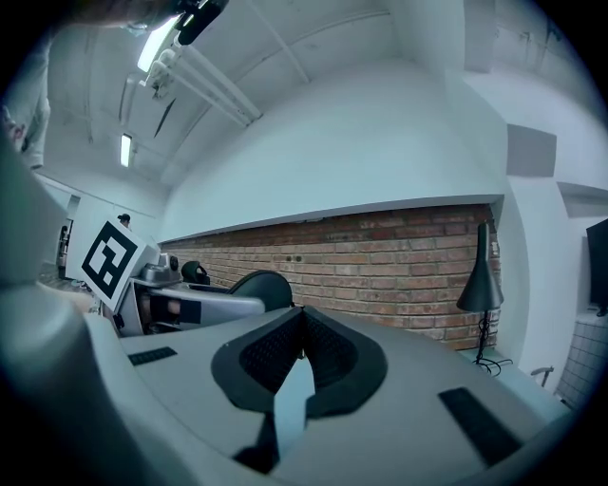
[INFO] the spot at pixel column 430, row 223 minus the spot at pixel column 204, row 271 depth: -0.670 m
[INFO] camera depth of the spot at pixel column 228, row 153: 1.635 m
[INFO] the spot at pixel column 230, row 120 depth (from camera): 1.785 m
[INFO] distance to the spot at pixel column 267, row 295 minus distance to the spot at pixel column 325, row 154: -0.671 m
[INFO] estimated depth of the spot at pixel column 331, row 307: 0.709 m
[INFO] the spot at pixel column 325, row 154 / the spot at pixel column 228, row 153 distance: 1.548 m
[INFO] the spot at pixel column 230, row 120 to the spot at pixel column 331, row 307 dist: 2.901 m
